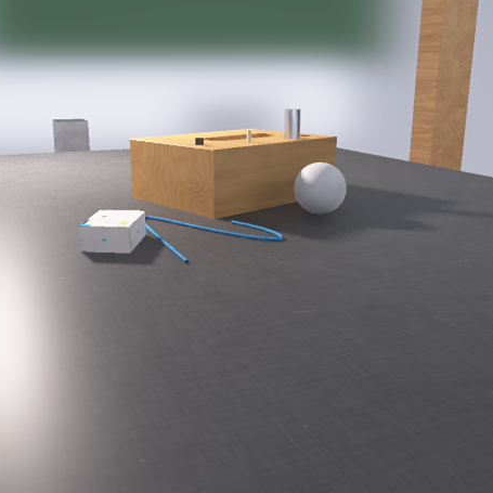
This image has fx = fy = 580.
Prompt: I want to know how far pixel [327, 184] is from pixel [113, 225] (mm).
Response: 239 millimeters

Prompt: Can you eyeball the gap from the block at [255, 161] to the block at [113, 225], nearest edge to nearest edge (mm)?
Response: 92 millimeters

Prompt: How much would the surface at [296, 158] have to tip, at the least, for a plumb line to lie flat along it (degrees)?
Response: 0 degrees

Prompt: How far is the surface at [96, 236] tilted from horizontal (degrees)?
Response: 90 degrees

